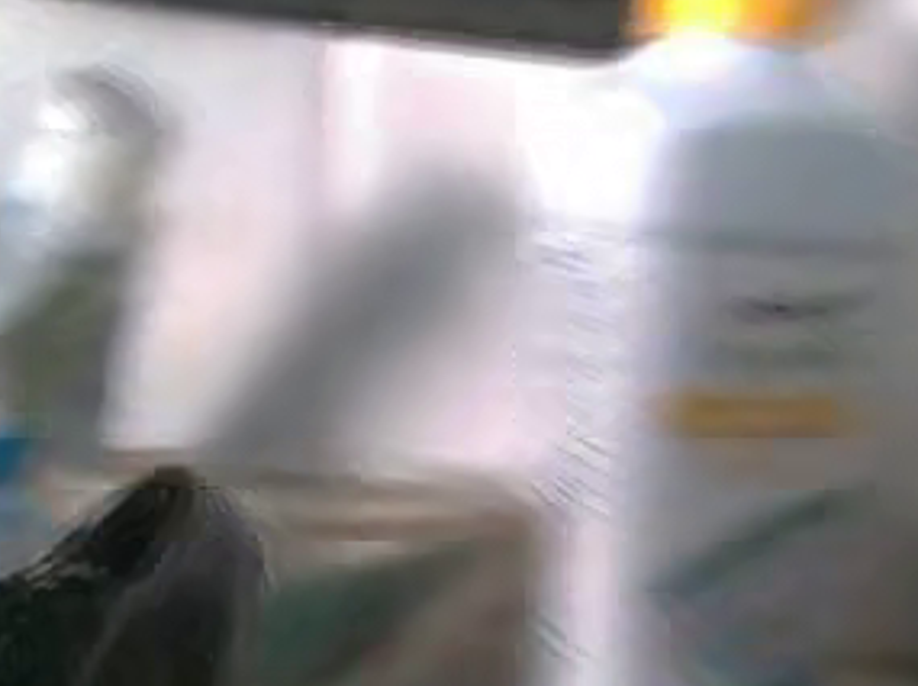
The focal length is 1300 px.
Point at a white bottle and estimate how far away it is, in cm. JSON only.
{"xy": [713, 198], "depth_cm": 26.1}
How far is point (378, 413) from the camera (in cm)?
38.4
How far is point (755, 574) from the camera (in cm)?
28.9
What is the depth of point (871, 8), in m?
0.343
